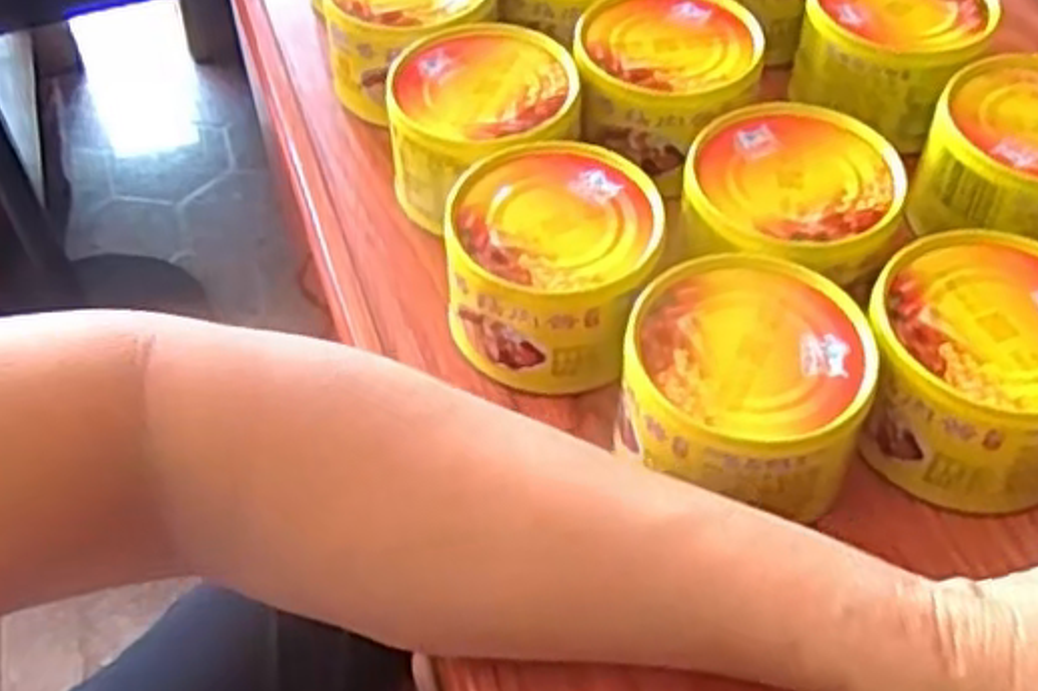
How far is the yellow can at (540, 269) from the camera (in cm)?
37.9
